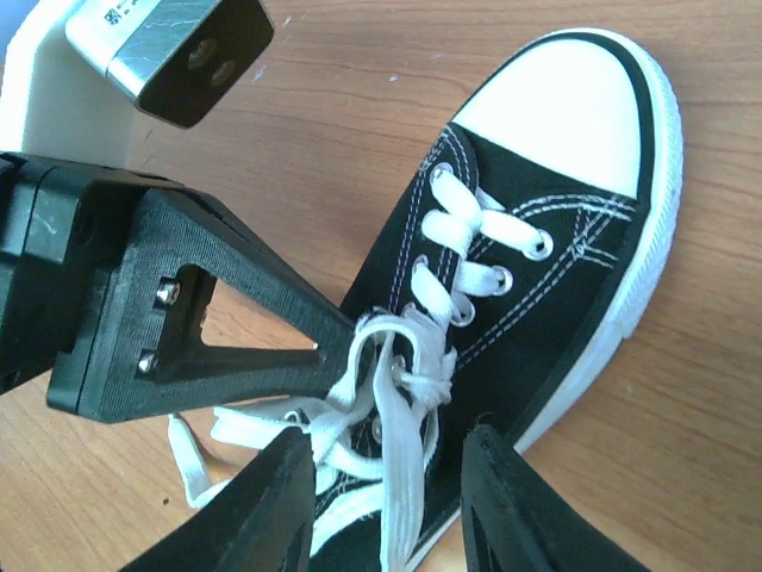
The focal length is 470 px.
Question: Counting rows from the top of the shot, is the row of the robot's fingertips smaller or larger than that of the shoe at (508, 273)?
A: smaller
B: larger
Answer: B

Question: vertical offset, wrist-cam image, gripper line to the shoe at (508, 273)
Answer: Up 0.4 inches.

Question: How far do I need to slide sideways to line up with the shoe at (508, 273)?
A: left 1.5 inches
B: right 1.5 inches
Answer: B

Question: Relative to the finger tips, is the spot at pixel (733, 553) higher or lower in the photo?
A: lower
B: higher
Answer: A

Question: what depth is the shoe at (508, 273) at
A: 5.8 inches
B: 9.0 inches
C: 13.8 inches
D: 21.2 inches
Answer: A

